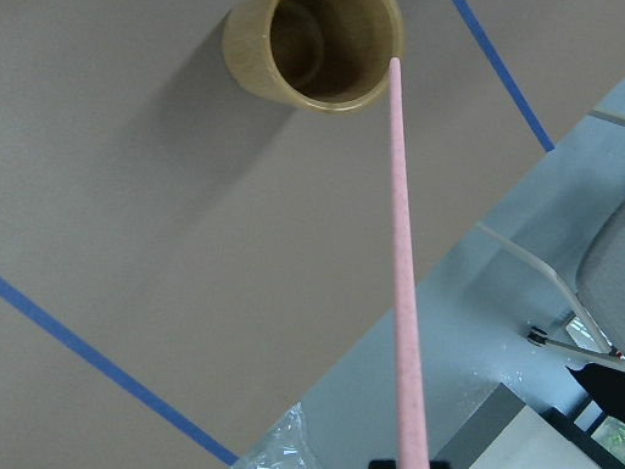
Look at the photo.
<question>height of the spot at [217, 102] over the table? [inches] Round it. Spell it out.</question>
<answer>zero inches</answer>
